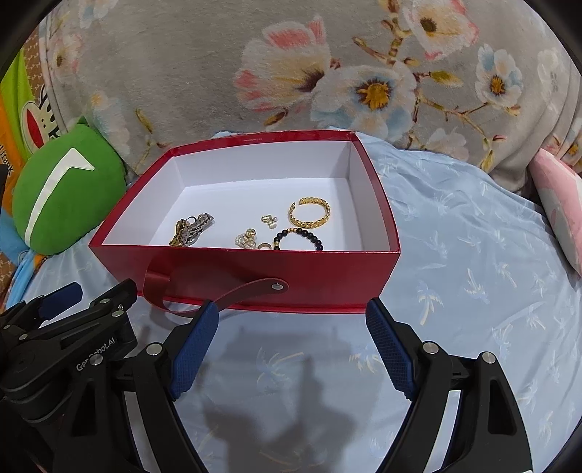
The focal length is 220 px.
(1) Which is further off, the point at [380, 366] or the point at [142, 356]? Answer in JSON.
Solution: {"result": "point at [380, 366]"}
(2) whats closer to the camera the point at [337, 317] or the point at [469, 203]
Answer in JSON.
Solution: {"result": "point at [337, 317]"}
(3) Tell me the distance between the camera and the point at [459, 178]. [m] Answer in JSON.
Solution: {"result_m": 0.349}
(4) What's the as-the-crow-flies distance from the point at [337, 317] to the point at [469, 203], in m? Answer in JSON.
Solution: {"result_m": 0.344}
